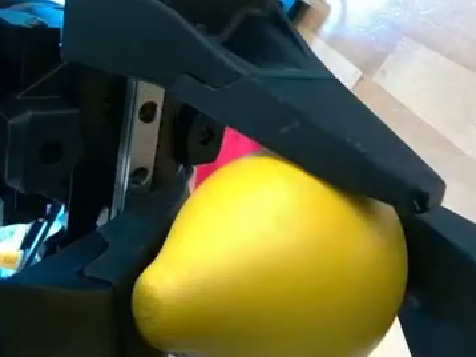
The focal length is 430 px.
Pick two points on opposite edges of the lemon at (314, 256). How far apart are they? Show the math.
True size ≈ 4.5 cm
Endpoints: (157, 256), (407, 256)
Size in the image = 407 - 157 = 250 px
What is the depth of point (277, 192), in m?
0.075
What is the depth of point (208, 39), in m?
0.088
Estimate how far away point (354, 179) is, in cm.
7.7
